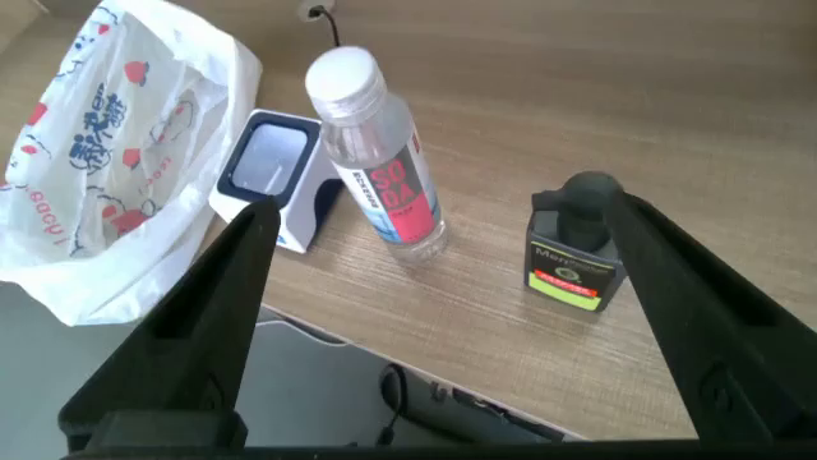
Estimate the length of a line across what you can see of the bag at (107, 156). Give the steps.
Actual size ≈ 20.7 cm
Opposite edges: (31, 116), (212, 213)
Size in pixels = √((212 - 31)² + (213 - 116)²) = 205 px
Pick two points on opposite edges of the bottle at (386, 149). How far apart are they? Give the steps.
Actual size ≈ 5.3 cm
Opposite edges: (341, 178), (416, 131)
Size in pixels = √((416 - 341)² + (178 - 131)²) = 89 px
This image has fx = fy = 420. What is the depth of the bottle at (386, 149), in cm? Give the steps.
Distance from the camera = focal length × actual size / size in pixels = 420 × 5.3 / 89 = 25.0 cm
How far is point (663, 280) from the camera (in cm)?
9.4
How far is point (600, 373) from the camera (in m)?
0.301
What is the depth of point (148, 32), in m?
0.497
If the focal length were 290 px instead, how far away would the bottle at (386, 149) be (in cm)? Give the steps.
Distance from the camera = focal length × actual size / size in pixels = 290 × 5.3 / 89 = 17.3 cm
